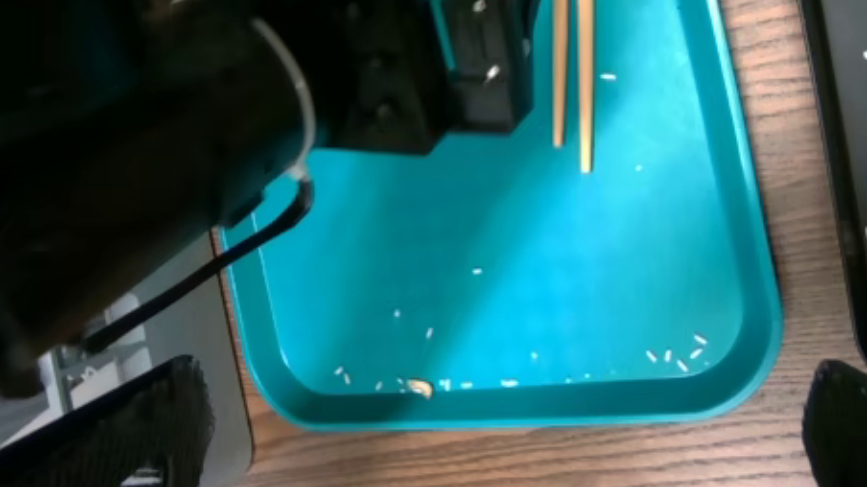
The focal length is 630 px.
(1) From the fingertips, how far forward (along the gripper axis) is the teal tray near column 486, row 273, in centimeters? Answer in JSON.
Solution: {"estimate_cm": 19.3}
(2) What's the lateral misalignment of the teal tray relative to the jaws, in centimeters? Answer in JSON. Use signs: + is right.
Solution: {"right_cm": -1.1}
